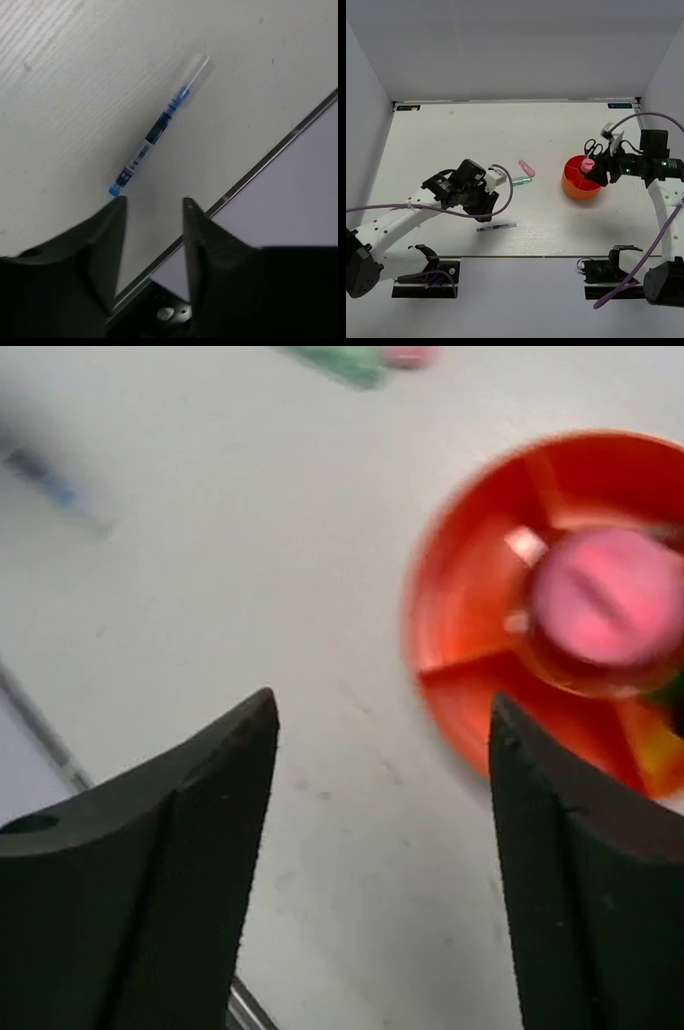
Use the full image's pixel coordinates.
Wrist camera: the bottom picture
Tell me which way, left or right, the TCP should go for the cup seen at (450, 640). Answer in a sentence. To center on the cup seen at (450, 640), the arm must translate right.
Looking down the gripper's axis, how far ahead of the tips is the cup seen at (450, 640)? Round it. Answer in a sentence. Depth-wise, along the approach, the cup seen at (450, 640) lies in front of the fingers by 11 centimetres.
